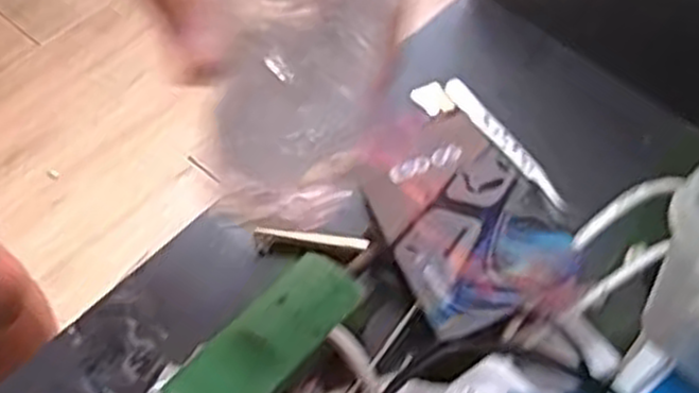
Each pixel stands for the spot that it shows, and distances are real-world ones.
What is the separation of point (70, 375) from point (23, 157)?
1151mm

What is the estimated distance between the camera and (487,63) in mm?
517

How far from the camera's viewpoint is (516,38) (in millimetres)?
532

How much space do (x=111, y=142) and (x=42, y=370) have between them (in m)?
1.120

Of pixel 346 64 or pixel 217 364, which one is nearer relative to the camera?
pixel 346 64

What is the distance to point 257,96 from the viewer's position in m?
0.271

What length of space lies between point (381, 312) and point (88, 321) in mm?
147

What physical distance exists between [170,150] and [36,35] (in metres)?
0.383

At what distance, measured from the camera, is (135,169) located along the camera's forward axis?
1442mm

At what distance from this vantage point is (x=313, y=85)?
10.26 inches

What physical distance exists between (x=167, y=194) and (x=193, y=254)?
1.003 metres

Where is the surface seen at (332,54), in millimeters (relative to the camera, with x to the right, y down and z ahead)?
(-5, -41, 253)

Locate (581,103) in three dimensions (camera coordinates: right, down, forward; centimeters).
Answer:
(13.8, -5.4, 50.3)

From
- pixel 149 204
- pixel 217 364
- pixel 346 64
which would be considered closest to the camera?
pixel 346 64

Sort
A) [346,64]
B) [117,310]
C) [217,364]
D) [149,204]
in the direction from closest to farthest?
1. [346,64]
2. [217,364]
3. [117,310]
4. [149,204]

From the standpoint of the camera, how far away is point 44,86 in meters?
1.553

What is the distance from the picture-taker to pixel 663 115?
0.499m

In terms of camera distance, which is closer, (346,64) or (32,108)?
(346,64)

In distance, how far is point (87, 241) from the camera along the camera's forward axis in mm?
1370

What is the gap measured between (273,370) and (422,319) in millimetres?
72

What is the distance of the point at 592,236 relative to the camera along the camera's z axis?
0.386 meters

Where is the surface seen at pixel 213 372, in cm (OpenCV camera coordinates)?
(-6.1, 7.9, 37.4)

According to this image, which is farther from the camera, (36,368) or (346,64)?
(36,368)
